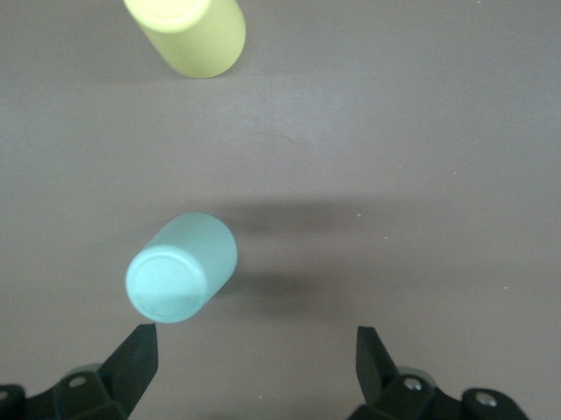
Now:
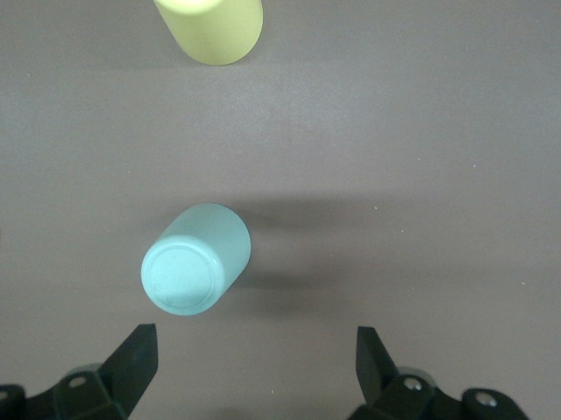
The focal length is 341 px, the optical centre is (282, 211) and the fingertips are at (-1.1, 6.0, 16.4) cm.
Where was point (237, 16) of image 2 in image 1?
[218, 32]
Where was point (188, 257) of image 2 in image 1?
[171, 267]
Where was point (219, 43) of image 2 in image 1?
[202, 57]
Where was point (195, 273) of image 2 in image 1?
[178, 281]
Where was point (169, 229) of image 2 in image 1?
[155, 238]
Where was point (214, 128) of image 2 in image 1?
[199, 139]
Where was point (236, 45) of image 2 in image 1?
[219, 58]
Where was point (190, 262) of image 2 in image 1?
[173, 271]
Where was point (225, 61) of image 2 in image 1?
[209, 74]
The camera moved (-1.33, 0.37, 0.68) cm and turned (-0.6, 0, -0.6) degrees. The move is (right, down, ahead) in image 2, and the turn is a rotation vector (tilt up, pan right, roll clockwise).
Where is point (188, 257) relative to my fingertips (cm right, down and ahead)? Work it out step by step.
Same point in image 1: (171, 267)
Lens distortion: small
Corrected for the turn = (171, 267) rotated by (0.6, 0, 0.6) degrees = (171, 262)
Shift in x = 171 - 188 = -17 px
Pixels from centre = 171 - 282 = -111 px
Depth = (focal length × move right - pixels from centre × move ahead) / shift = (341 × (-1.33) - (-111) × 0.68) / (-17) = (-453.53 - (-75.48)) / (-17) = -378.05 / (-17) = 22.2 cm
Right of the camera = (x - centre x) × depth / focal length = (188 - 282) × 22.2 / 341 = -6.1 cm
Down from the camera = (y - centre y) × depth / focal length = (257 - 211) × 22.2 / 341 = 3.0 cm
From the fingertips = (right, down, depth) - fingertips = (-6.1, 3.0, 22.2) - (-1.1, 6.0, 16.4) = (-5.0, -3.0, 5.8) cm
Between the fingers? no
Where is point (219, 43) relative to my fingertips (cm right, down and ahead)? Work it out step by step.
Same point in image 1: (202, 57)
Lens distortion: small
Corrected for the turn = (202, 57) rotated by (0.6, 0, 0.6) degrees = (203, 52)
Shift in x = 203 - 219 = -16 px
Pixels from centre = 203 - 282 = -79 px
Depth = (focal length × move right - pixels from centre × move ahead) / shift = (341 × (-1.33) - (-79) × 0.68) / (-16) = (-453.53 - (-53.72)) / (-16) = -399.81 / (-16) = 25.0 cm
Right of the camera ≈ -4.7 cm
Down from the camera ≈ -12.5 cm
From the fingertips = (right, down, depth) - fingertips = (-4.7, -12.5, 25.0) - (-1.1, 6.0, 16.4) = (-3.6, -18.5, 8.6) cm
Between the fingers? no
